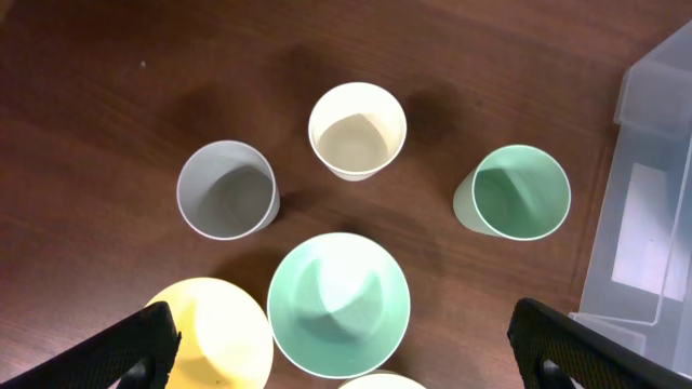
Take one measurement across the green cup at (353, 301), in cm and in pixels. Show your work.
Actual size ≈ 12.1 cm
Opposite edges: (271, 322), (407, 288)
Size in the image = √((407 - 271)² + (322 - 288)²) = 140 px
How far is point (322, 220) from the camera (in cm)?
35.3
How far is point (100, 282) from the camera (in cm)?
34.3
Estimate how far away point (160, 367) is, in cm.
8.8
